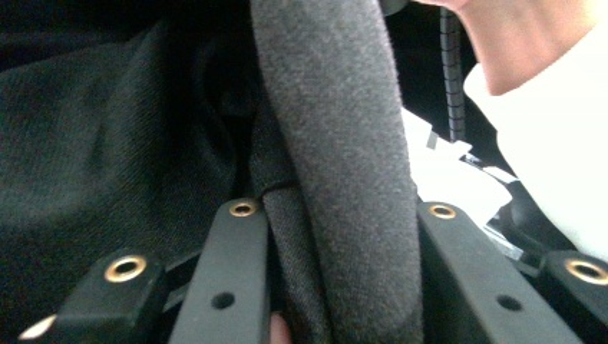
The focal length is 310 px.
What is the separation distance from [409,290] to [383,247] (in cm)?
1.1

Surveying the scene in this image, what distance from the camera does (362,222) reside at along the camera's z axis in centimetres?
6.3

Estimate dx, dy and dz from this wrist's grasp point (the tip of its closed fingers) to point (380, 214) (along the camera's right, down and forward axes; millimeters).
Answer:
(11, 13, -45)

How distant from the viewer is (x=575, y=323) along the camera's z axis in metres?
0.06

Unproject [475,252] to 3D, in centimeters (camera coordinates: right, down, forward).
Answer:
(3.6, 1.7, 6.4)

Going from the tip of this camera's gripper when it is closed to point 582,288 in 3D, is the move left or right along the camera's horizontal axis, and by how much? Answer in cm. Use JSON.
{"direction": "right", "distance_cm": 4.6}

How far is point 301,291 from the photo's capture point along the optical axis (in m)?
0.07

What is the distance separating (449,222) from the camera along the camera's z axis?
0.07 m

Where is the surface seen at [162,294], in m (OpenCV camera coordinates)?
(-0.029, 0.025, 0.063)

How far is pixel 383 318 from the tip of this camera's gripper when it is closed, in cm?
5.7

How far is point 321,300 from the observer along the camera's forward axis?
7.2 centimetres

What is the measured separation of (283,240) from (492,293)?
4.3 centimetres

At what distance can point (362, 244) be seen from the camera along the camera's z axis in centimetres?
6.4

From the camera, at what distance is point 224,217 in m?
0.08

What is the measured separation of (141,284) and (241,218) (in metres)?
0.03

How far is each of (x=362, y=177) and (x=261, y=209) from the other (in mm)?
30

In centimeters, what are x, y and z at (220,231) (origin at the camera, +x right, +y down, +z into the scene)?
(-1.9, 1.4, 7.2)

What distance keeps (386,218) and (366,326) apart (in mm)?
23

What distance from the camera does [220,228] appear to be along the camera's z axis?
0.07 meters

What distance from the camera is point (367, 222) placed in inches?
2.49
